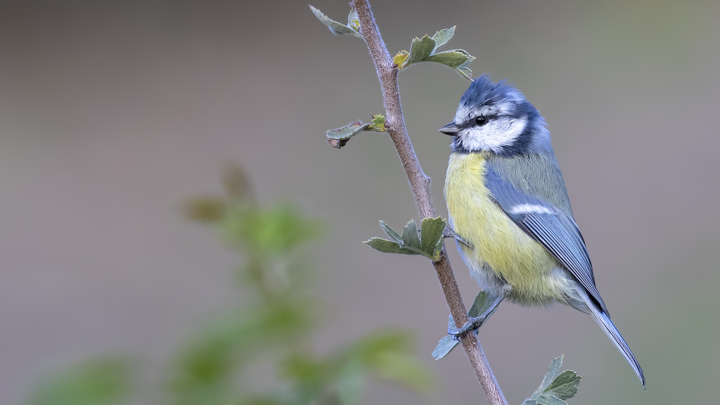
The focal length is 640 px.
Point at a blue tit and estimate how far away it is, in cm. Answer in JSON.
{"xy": [518, 209], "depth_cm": 20.1}
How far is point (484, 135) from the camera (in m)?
0.218
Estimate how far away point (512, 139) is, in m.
0.221
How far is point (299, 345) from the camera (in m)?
0.103
